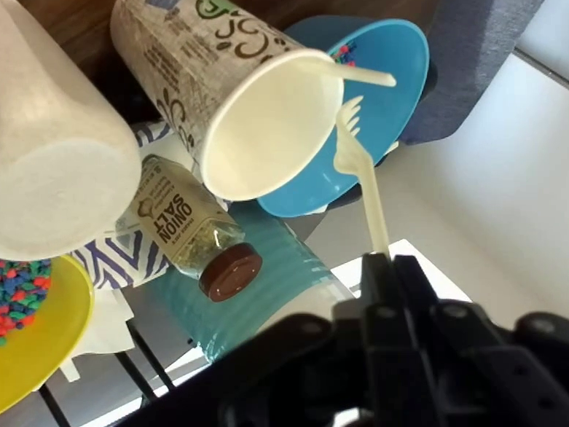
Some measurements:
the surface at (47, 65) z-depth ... 21.1cm
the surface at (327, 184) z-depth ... 48.3cm
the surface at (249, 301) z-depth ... 42.3cm
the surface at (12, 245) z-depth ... 22.2cm
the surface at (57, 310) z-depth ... 36.7cm
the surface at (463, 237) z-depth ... 186.9cm
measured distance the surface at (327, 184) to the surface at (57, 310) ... 24.4cm
